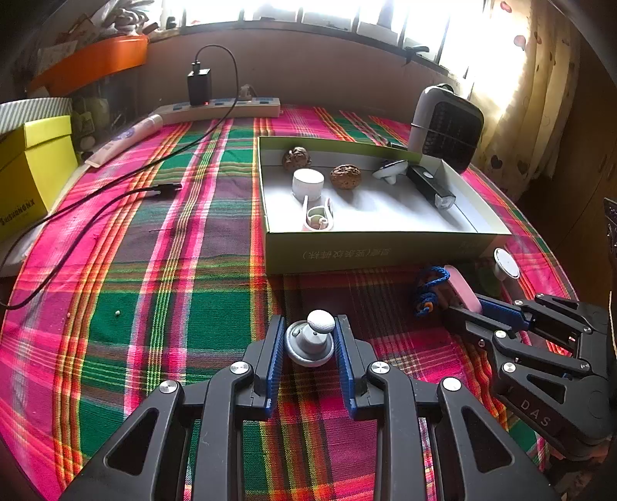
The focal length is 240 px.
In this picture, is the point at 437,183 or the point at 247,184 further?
the point at 437,183

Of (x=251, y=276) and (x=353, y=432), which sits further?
(x=251, y=276)

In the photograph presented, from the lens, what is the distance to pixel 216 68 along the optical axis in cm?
37.8

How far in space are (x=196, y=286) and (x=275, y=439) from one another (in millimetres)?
100

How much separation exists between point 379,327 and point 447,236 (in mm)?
85

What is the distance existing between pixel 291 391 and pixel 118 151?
372mm

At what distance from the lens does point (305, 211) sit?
165mm

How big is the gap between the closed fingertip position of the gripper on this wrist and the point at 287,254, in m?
0.04

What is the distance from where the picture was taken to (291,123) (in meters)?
0.35

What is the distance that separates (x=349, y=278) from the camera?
0.16 m

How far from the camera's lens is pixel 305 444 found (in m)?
0.09

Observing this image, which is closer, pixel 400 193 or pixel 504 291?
pixel 504 291

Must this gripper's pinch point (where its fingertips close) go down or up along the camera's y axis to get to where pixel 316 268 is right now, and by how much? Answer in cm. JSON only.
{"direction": "up", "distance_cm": 3.1}

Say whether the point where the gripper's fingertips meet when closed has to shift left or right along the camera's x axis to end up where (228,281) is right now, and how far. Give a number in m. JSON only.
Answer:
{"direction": "left", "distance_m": 0.050}

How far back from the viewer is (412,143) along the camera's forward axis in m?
0.30

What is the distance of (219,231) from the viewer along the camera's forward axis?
0.17 m

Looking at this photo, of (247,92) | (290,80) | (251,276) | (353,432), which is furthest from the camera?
(290,80)

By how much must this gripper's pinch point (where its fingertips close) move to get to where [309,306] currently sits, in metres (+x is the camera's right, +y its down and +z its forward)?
(0.001, -0.008, 0.009)

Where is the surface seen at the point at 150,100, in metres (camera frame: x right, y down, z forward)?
(-0.379, -0.387, 0.374)

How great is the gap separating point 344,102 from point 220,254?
555mm

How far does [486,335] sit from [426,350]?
40 mm

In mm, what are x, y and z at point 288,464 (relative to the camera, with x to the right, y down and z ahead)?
(-9, 94, 81)

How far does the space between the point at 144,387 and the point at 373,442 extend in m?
0.12

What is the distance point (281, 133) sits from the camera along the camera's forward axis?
30.5 cm

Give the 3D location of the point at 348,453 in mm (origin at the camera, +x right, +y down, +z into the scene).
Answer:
(19, 93, 87)

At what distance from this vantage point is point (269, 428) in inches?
3.63

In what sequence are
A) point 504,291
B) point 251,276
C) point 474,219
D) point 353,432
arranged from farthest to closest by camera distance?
1. point 474,219
2. point 504,291
3. point 251,276
4. point 353,432
